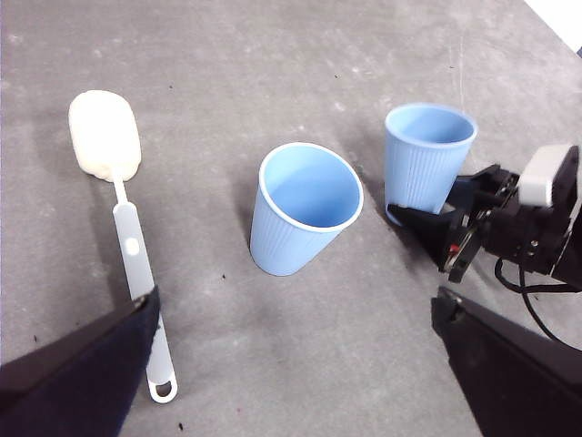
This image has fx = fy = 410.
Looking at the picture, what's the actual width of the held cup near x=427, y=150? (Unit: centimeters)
7.4 cm
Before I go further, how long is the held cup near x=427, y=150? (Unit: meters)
0.109 m
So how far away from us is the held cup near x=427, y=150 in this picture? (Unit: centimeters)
36.7 cm
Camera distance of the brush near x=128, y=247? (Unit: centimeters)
33.8 cm
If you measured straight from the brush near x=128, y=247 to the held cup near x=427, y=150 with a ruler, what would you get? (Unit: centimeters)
26.8 cm
